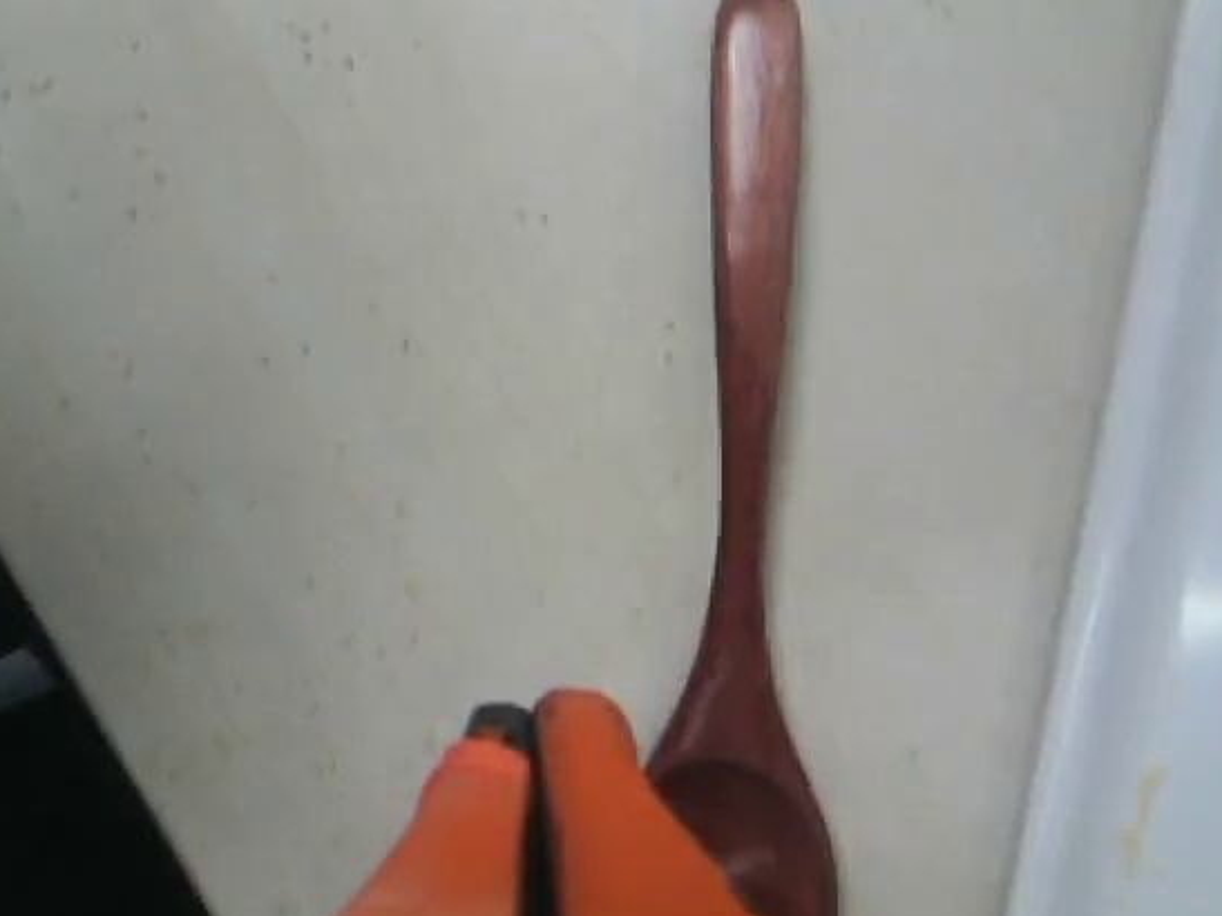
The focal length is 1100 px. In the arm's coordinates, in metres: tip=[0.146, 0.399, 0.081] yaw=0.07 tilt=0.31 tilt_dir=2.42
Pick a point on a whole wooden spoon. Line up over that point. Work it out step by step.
Whole wooden spoon: at (751, 447)
Where the gripper would land: (632, 612)
Gap right in the image: about 0.020 m
Gap up in the image: about 0.032 m
Image right, in the arm's axes = (cos(yaw), sin(yaw)) = (cos(0.07), sin(0.07)) = (0.998, 0.070)
Image up, in the arm's axes = (-sin(yaw), cos(yaw)) = (-0.070, 0.998)
Move = gap right * image right + gap up * image up = 0.020 * (0.998, 0.070) + 0.032 * (-0.070, 0.998) = (0.018, 0.033) m
Goal = tip + move = (0.146, 0.399) + (0.018, 0.033) = (0.164, 0.432) m
Length of the move = sqrt(0.018^2 + 0.033^2) = 0.038 m
Lined up before the move (within 0.02 m)? 0.038 >= 0.02, so no
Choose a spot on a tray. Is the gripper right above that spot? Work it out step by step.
Tray: at (1156, 559)
Where the gripper would land: (632, 612)
Gap right in the image: about 0.087 m
Gap up in the image: about 0.016 m
Image right, in the arm's axes = (cos(yaw), sin(yaw)) = (cos(0.07), sin(0.07)) = (0.998, 0.070)
Image up, in the arm's axes = (-sin(yaw), cos(yaw)) = (-0.070, 0.998)
Move = gap right * image right + gap up * image up = 0.087 * (0.998, 0.070) + 0.016 * (-0.070, 0.998) = (0.086, 0.022) m
Goal = tip + move = (0.146, 0.399) + (0.086, 0.022) = (0.232, 0.421) m
Length of the move = sqrt(0.086^2 + 0.022^2) = 0.089 m
Lined up (within 0.02 m)? 0.089 >= 0.02, so no
